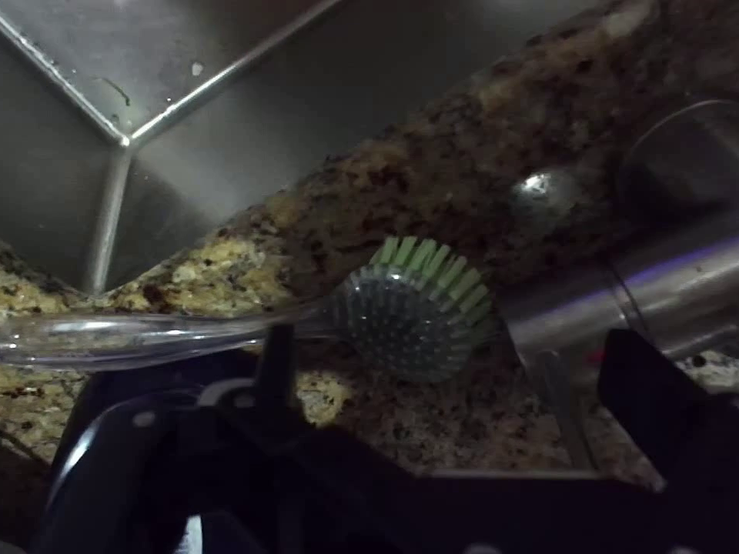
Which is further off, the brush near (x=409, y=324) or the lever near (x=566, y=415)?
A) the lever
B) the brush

B

